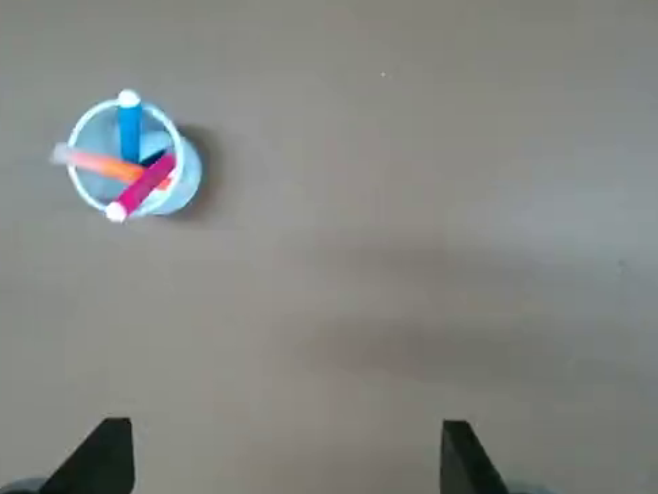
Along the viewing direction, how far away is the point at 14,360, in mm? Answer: approx. 510mm
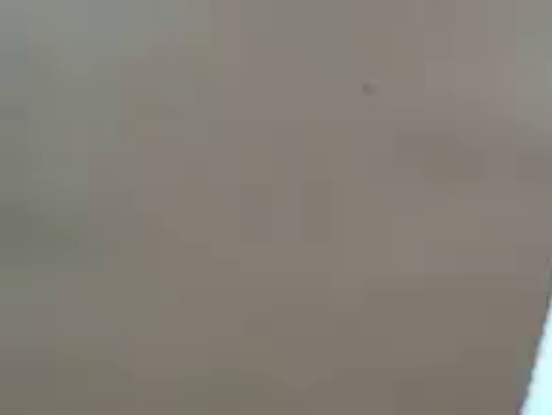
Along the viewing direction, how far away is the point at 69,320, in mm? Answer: approx. 429mm
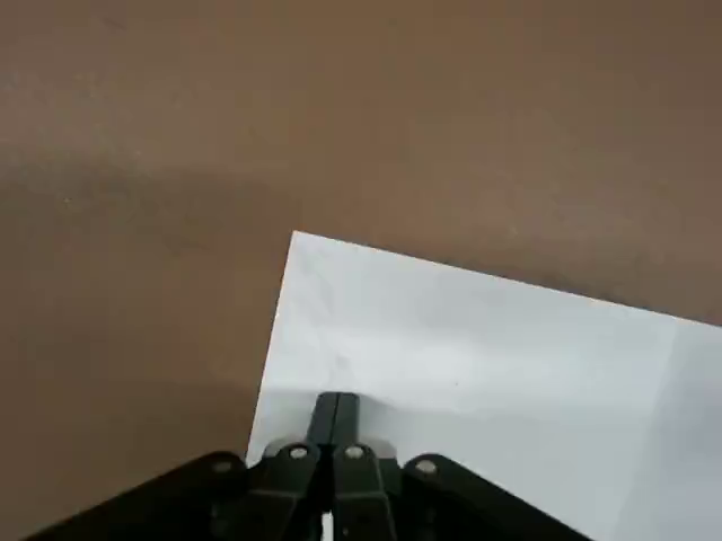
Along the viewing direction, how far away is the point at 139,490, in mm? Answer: approx. 94mm
